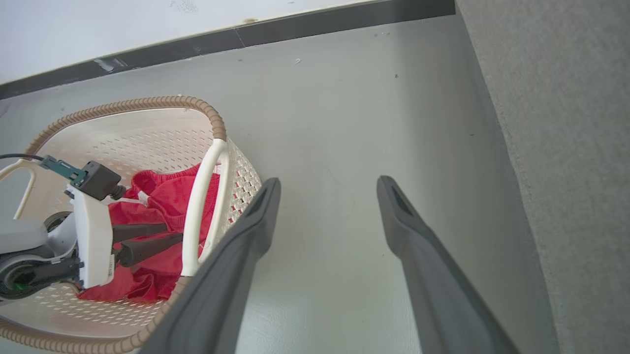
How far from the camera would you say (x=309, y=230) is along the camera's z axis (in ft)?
1.022

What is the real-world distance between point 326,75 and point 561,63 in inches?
12.33

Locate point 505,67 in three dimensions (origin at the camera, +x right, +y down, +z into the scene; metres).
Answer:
(0.145, -0.083, 0.181)

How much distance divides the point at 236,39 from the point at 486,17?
40.8cm

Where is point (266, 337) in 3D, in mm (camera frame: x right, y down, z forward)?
(-57, 185, 275)

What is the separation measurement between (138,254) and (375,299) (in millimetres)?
264

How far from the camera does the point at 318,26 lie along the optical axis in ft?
1.389

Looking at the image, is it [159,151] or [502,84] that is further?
[159,151]

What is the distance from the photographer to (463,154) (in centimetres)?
30.4

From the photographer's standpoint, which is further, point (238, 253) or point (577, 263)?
point (577, 263)

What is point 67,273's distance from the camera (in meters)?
0.209

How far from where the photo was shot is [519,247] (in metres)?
0.254

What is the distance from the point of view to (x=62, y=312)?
0.213 metres

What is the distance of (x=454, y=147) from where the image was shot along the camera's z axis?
0.309m

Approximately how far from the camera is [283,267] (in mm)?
302

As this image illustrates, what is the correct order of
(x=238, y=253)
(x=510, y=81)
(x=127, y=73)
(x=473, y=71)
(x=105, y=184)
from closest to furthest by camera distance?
(x=238, y=253)
(x=510, y=81)
(x=105, y=184)
(x=473, y=71)
(x=127, y=73)

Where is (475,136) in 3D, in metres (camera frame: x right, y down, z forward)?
(0.204, -0.051, 0.308)

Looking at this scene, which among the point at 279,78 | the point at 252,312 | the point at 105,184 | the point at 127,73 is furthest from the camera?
the point at 127,73

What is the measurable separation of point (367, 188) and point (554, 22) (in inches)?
8.83

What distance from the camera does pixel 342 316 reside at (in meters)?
0.268

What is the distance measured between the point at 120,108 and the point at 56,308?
0.695ft

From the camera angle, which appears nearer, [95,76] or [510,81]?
[510,81]

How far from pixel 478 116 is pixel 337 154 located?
7.50 inches
